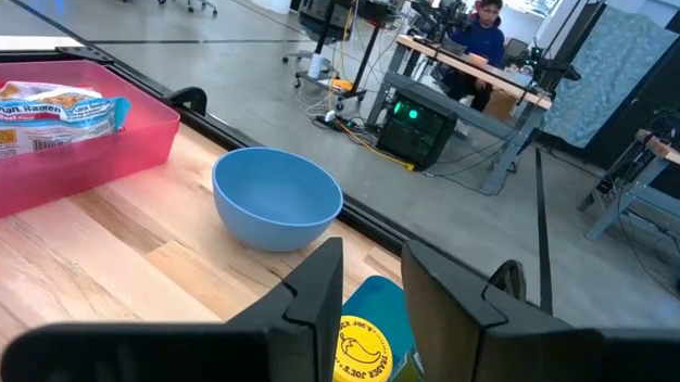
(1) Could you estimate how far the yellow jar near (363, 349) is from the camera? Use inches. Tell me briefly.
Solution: The z-distance from the camera to the yellow jar near (363, 349) is 8.4 inches.
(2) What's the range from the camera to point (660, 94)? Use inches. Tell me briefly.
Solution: The depth of point (660, 94) is 178.2 inches.
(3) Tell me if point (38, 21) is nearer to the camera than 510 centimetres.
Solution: Yes.
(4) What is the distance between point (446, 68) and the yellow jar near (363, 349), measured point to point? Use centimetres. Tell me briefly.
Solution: The vector from point (446, 68) to the yellow jar near (363, 349) has a length of 319.9 centimetres.
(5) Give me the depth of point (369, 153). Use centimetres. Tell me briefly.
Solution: From the viewpoint of this photo, point (369, 153) is 290.7 centimetres away.
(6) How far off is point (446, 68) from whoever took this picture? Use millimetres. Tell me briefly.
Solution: Point (446, 68) has a depth from the camera of 3055 millimetres.
